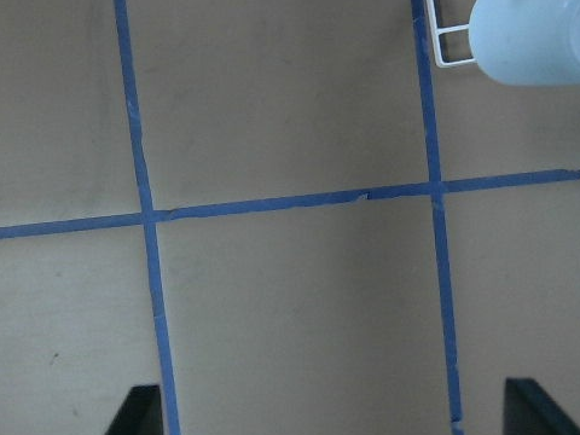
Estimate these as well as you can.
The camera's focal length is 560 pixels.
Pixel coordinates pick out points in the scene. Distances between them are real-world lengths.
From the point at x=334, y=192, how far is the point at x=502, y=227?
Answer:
14.0 centimeters
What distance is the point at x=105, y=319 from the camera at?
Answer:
47.8 centimeters
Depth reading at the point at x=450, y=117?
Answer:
44.7 centimeters
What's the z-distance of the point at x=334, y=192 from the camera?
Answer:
45.8 centimeters
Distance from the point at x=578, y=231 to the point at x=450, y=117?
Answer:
14.0 centimeters
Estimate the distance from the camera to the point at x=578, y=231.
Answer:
45.8 centimeters
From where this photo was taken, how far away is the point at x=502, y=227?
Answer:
45.9 centimeters
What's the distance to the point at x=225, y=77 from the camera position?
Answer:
44.8 centimeters
